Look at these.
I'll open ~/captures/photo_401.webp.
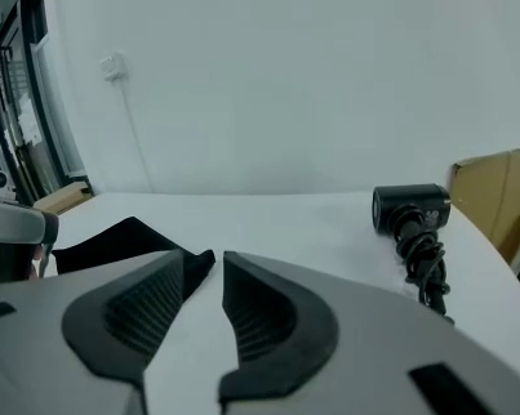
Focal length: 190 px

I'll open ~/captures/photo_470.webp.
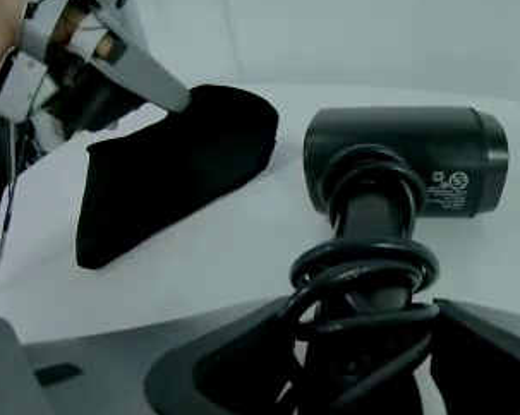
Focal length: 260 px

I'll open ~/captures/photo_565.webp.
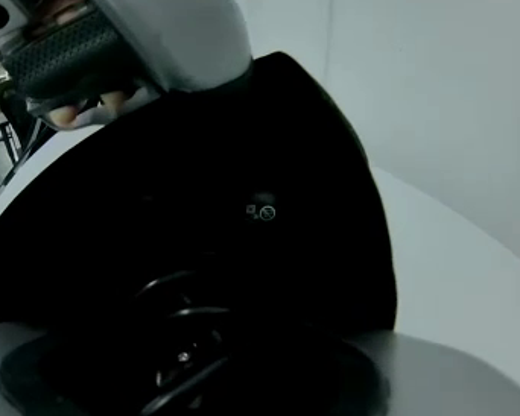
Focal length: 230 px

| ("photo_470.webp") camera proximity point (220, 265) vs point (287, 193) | Point (220, 265). |
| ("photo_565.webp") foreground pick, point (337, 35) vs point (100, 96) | Point (100, 96). |
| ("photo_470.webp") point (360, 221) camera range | 11.0 cm. |
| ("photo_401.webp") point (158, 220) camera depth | 47.3 cm. |
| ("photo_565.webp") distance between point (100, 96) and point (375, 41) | 51.0 cm. |
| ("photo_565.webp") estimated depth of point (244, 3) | 56.8 cm. |
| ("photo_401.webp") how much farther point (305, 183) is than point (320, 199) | 13.9 cm. |
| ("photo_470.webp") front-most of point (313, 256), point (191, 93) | Point (313, 256). |
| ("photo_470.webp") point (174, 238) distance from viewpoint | 22.9 cm. |
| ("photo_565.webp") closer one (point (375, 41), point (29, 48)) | Point (29, 48). |
